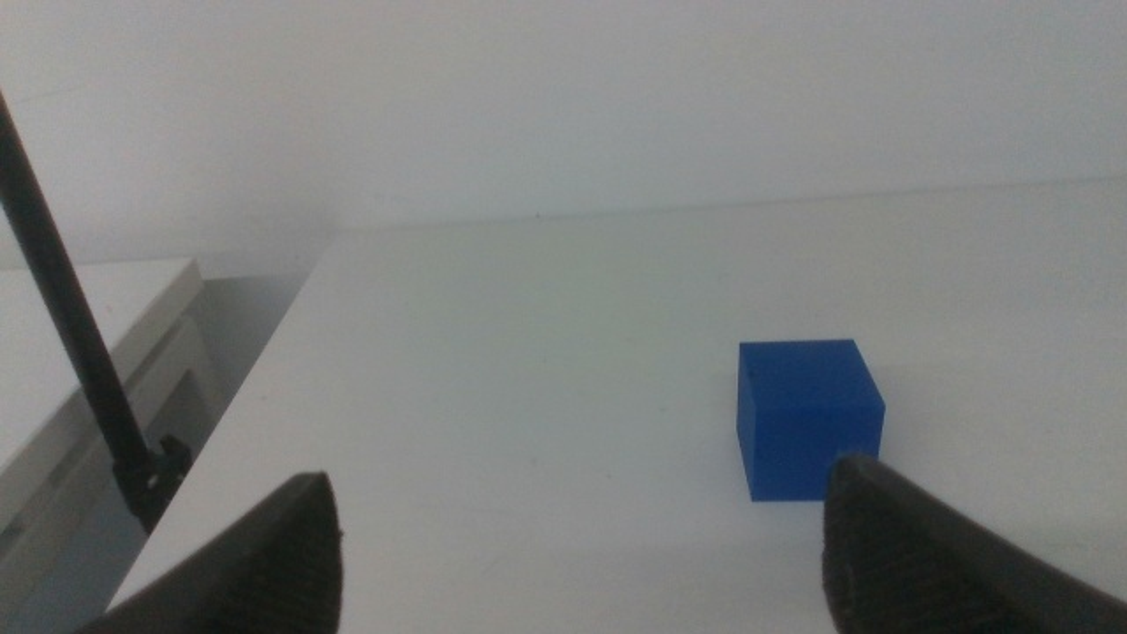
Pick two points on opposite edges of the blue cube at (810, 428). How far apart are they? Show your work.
Actual size ≈ 6.6 cm
Edges: (810, 342), (810, 499)
Size in pixels = 499 − 342 = 157 px
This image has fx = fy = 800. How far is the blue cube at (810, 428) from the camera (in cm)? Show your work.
Depth = focal length × actual size / size in pixels = 800 × 6.6 / 157 = 33.6 cm
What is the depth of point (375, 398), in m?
0.43
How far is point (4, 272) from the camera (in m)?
0.63
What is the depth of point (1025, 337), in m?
0.43
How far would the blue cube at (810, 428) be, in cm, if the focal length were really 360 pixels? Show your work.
Depth = focal length × actual size / size in pixels = 360 × 6.6 / 157 = 15.1 cm
